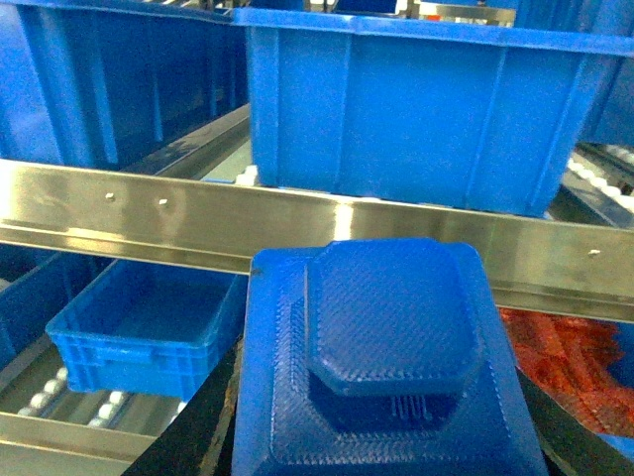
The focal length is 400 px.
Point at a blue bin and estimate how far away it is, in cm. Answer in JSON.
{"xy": [379, 364], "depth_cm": 6.0}
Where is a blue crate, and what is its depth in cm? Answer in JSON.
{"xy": [109, 79], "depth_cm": 39.9}
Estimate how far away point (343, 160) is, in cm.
39.8
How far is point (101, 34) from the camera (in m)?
0.379
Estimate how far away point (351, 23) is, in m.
0.330
